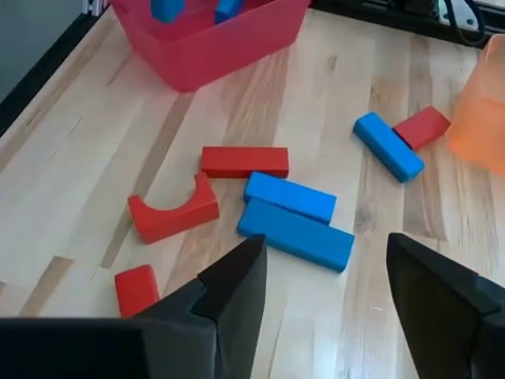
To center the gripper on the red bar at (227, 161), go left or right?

left

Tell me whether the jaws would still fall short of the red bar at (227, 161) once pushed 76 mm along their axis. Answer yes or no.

yes

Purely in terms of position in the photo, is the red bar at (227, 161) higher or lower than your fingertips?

higher

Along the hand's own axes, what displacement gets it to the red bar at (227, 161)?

2.7 in left; 0.9 in down; 7.4 in forward

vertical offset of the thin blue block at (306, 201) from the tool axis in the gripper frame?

2.0 in down

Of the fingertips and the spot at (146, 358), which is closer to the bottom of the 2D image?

the spot at (146, 358)

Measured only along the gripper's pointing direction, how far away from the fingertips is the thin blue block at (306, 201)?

6.6 in

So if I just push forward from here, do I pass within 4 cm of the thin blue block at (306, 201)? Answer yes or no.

no

